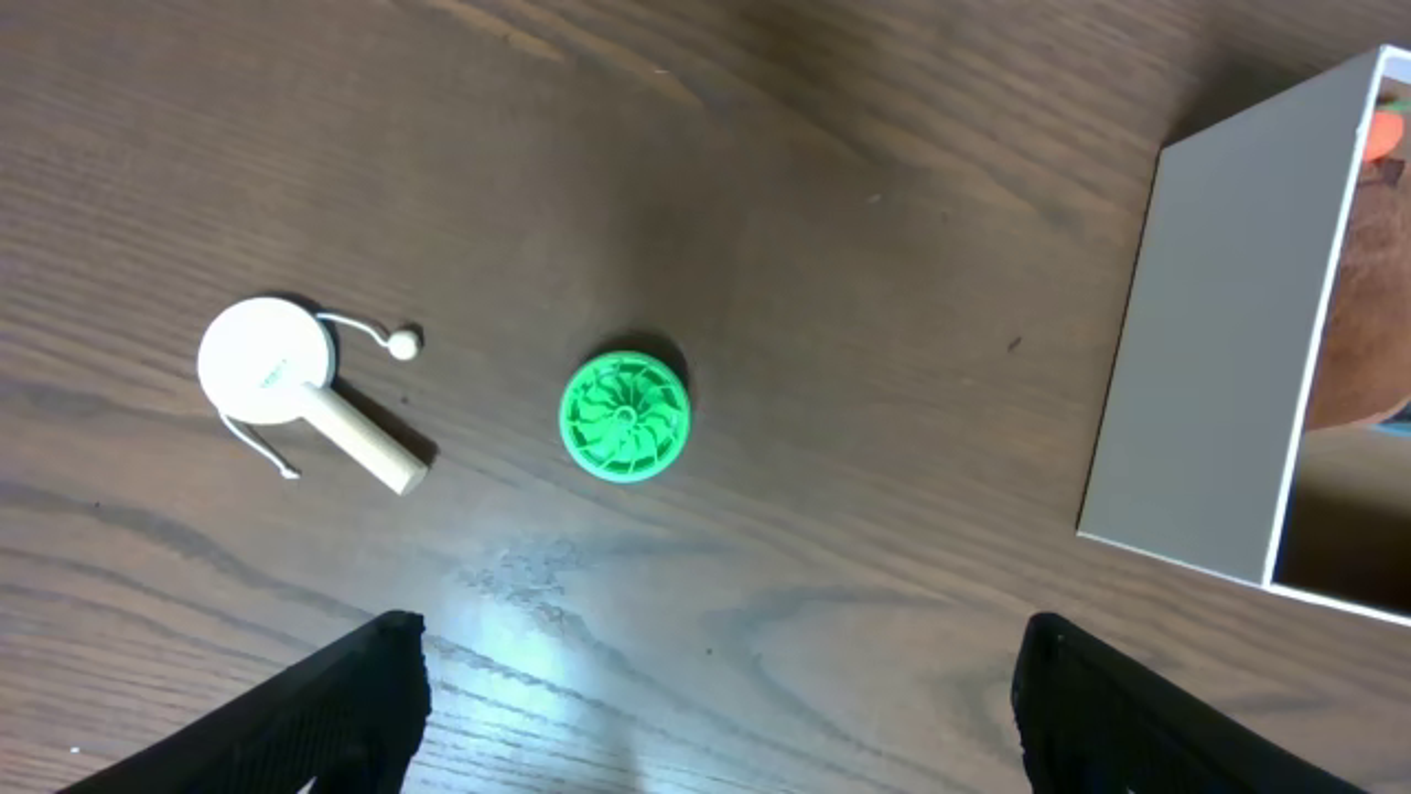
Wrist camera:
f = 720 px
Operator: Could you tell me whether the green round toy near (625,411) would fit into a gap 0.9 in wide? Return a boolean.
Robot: False
